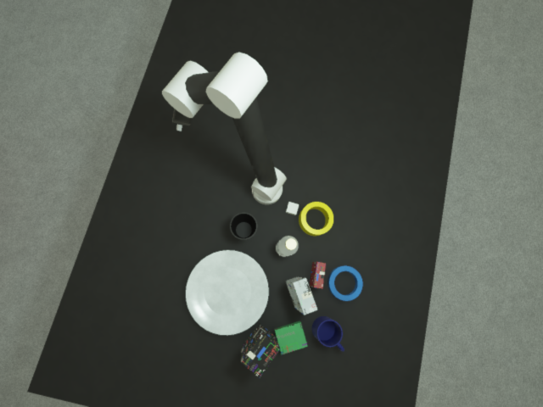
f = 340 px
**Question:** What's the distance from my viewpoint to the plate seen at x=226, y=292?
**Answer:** 105.1 cm

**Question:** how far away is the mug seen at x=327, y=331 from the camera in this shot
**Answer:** 105.1 cm

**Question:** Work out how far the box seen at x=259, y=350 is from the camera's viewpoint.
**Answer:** 86.0 cm

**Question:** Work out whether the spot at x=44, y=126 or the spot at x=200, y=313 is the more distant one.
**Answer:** the spot at x=44, y=126

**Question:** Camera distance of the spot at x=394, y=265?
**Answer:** 111.2 cm

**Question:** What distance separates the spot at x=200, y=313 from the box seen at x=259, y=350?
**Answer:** 25.0 cm

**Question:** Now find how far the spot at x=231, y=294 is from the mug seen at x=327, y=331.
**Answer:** 32.5 cm

